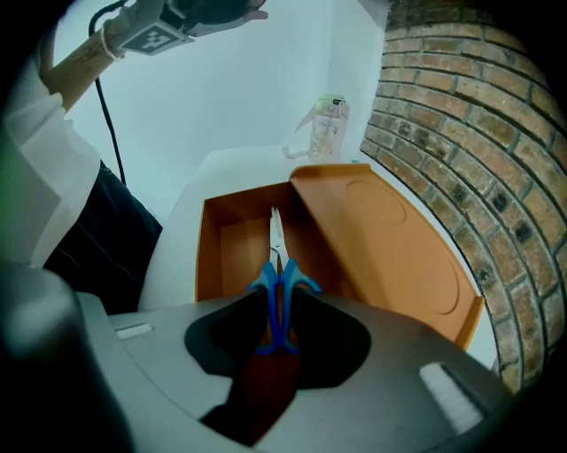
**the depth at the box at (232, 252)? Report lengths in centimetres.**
around 16.6 centimeters

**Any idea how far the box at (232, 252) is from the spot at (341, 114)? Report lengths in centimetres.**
around 36.5 centimeters

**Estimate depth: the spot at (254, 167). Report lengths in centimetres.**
around 32.6 centimeters

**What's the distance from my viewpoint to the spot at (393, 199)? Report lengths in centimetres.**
around 14.2 centimeters

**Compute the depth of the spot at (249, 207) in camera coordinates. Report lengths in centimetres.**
around 18.3 centimeters

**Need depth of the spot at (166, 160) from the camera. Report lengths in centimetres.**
around 44.9 centimeters

